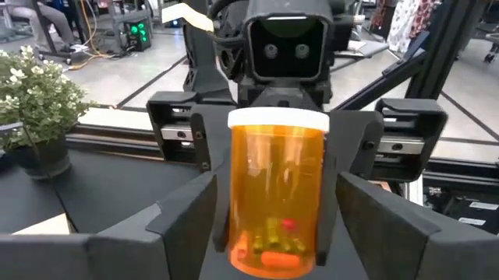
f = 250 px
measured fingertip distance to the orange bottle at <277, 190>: 0.5in
